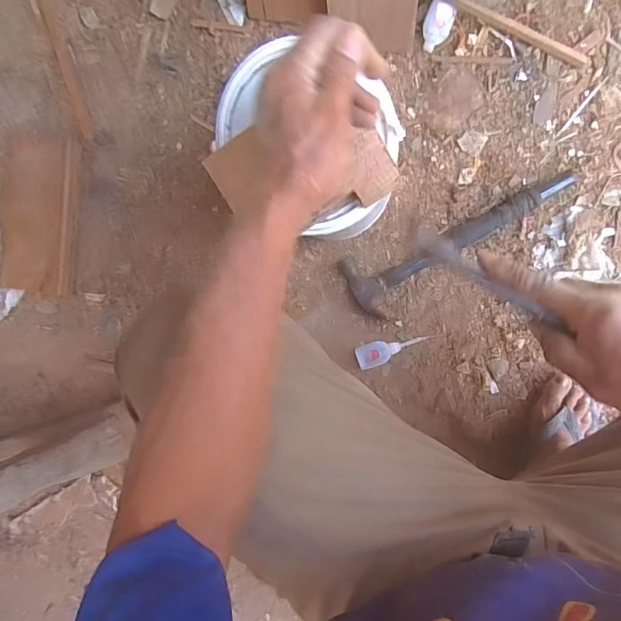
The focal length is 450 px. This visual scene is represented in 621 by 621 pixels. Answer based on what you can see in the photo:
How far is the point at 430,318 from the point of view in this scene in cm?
65.1

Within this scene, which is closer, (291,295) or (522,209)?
(522,209)

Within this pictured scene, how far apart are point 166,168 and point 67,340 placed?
29.3 cm

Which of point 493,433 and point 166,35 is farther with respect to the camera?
point 166,35

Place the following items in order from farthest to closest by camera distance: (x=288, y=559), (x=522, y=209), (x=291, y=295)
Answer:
(x=291, y=295) → (x=522, y=209) → (x=288, y=559)

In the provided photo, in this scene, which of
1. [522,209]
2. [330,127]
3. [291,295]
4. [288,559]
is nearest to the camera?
[330,127]

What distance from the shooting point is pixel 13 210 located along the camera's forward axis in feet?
2.41

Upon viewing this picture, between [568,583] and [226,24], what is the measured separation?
0.74m

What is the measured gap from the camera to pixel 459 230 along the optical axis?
24.86 inches

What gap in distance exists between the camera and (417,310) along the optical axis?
0.65m

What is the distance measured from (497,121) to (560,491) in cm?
49.4

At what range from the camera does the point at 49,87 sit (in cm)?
73.7

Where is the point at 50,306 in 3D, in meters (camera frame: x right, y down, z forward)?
(-0.364, 0.001, 0.724)

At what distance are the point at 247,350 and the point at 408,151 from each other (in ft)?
1.44

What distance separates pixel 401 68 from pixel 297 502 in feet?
1.88

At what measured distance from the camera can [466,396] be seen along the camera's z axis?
633mm

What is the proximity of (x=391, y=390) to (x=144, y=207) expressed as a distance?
1.448ft

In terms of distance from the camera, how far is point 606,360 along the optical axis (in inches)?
9.80

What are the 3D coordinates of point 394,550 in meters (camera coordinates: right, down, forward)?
(0.071, 0.200, 0.350)

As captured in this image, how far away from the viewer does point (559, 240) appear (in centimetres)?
60.5

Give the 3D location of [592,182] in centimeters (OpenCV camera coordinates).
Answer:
(39.4, -17.7, 59.7)

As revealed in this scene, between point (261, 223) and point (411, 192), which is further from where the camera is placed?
point (411, 192)

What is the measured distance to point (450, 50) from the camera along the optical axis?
2.039ft
